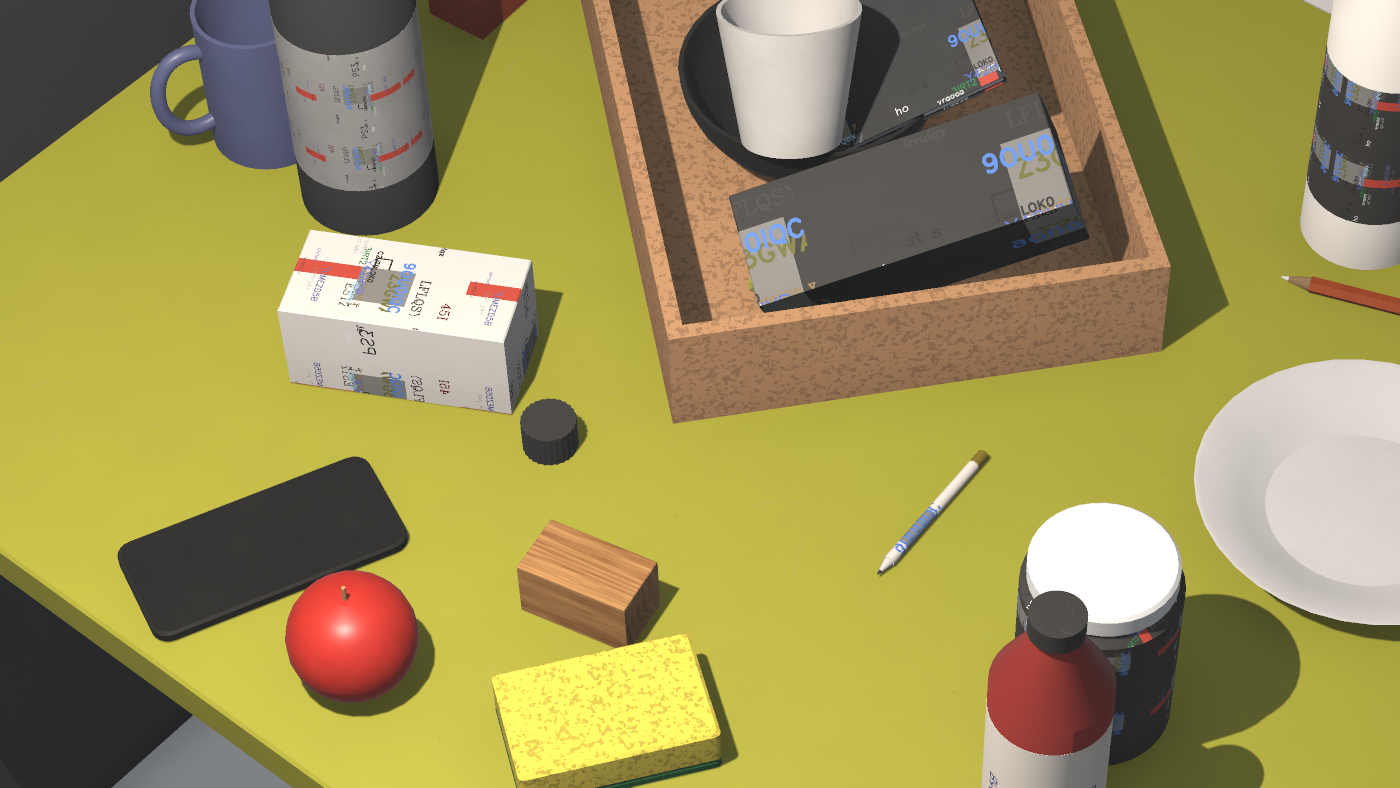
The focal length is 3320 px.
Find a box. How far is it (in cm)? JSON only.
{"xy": [912, 211], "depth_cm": 195.4}
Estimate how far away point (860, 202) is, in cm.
196.4
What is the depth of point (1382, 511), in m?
1.922
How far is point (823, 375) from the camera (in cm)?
197.8
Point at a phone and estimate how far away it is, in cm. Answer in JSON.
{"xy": [261, 548], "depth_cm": 192.4}
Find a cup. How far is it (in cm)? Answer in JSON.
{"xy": [789, 71], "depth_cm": 199.1}
